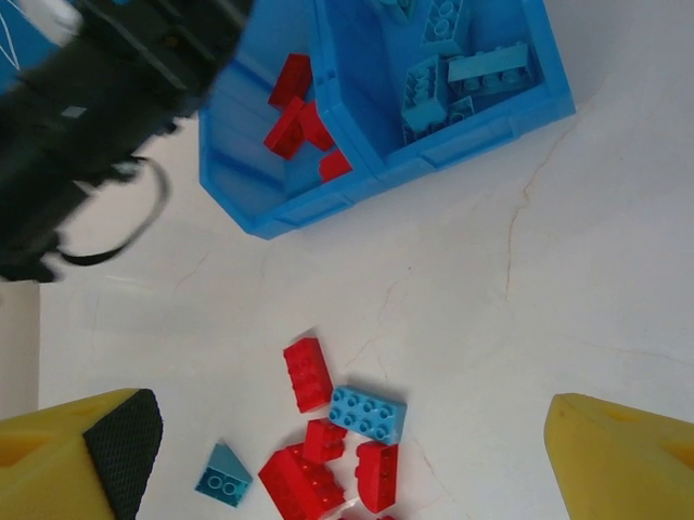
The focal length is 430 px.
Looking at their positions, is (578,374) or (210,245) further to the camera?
(210,245)

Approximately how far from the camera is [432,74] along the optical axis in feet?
1.192

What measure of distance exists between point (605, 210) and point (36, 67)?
34.8 cm

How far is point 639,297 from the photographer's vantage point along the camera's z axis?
0.919ft

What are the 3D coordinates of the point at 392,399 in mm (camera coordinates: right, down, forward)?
(40, 119, 364)

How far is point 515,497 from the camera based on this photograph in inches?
11.68

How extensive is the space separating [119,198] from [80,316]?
20.8 centimetres

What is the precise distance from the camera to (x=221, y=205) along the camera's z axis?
409mm

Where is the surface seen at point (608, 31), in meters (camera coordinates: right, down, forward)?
(0.203, -0.176, 0.325)

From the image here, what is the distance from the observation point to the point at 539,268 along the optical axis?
0.319 meters

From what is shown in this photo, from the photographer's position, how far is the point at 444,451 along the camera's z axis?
33.1 cm

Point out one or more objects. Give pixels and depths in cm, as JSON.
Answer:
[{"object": "red legos", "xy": [305, 117], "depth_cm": 44.3}]

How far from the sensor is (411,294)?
1.228ft

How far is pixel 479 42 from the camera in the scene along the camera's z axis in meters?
0.381

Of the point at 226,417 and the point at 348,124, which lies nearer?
the point at 348,124

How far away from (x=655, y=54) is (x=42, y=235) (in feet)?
1.330

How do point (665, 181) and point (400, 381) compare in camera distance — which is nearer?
point (665, 181)

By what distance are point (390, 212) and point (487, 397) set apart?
0.595 feet
